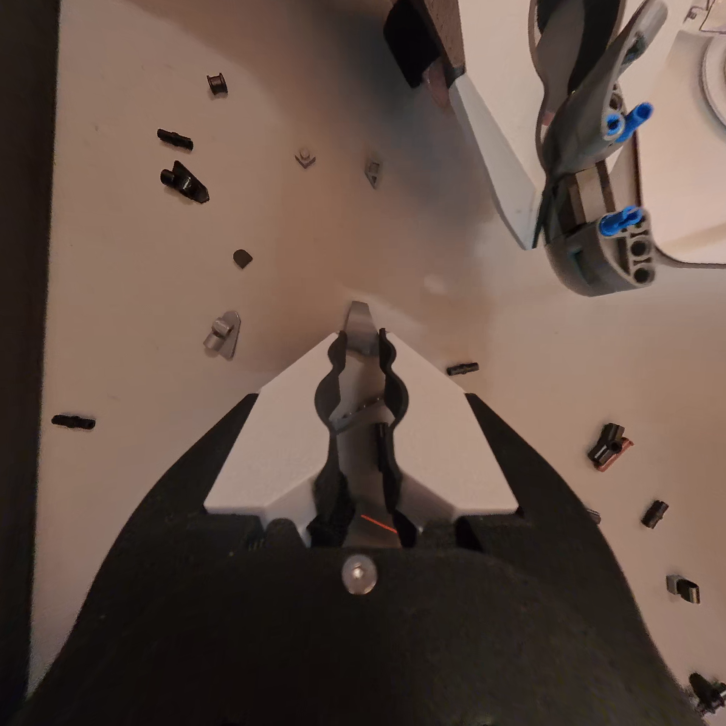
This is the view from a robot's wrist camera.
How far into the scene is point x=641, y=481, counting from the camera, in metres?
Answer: 0.172 metres
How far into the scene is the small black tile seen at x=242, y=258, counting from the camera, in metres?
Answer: 0.158 metres
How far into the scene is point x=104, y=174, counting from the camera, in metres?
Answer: 0.157 metres
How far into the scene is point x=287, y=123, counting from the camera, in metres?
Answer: 0.168 metres
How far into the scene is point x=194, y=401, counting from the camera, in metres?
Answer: 0.154 metres
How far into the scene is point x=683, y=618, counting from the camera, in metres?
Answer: 0.168 metres
